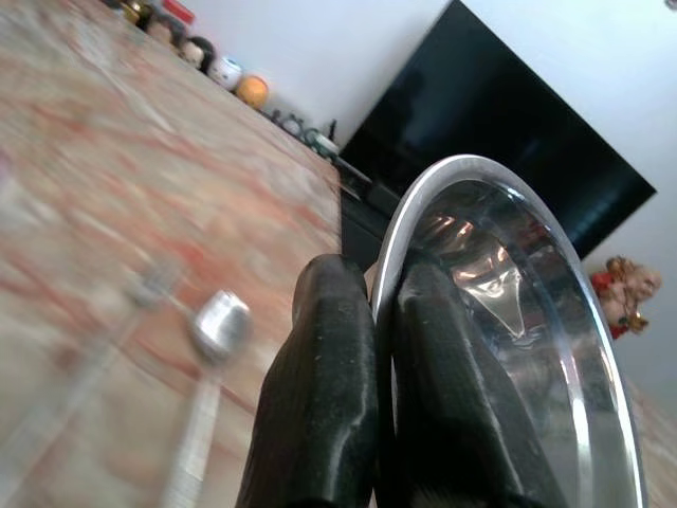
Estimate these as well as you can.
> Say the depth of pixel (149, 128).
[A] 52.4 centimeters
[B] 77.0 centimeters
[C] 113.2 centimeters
[A] 52.4 centimeters
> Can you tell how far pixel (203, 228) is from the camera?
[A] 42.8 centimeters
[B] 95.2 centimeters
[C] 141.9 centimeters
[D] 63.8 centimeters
[A] 42.8 centimeters
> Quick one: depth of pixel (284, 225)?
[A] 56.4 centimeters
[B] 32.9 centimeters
[A] 56.4 centimeters
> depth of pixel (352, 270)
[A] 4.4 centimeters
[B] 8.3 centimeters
[B] 8.3 centimeters
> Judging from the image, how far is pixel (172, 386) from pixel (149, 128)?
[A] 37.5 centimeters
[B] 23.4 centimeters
[A] 37.5 centimeters
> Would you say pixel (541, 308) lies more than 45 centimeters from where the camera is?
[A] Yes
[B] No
[B] No
